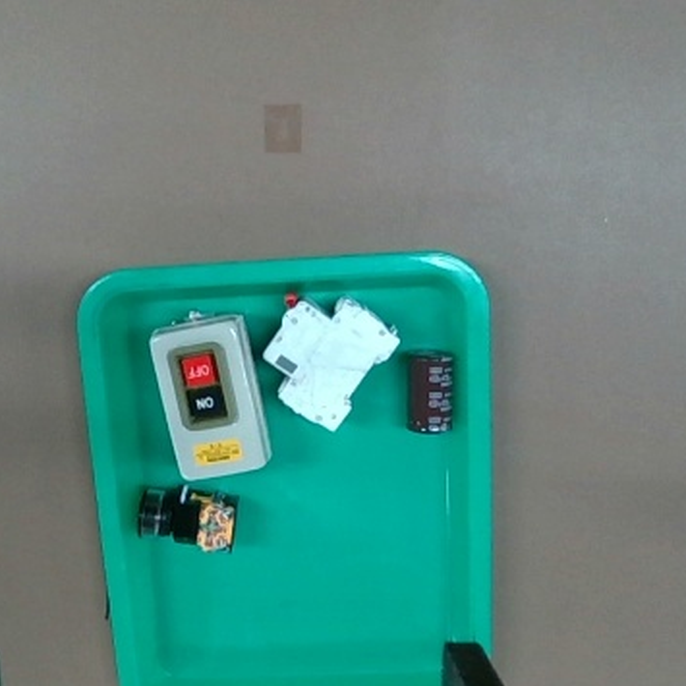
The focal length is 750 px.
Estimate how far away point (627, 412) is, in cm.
50.4
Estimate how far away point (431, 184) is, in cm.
48.0
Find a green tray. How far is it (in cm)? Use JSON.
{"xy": [315, 625], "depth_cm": 54.9}
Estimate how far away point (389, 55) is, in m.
0.466
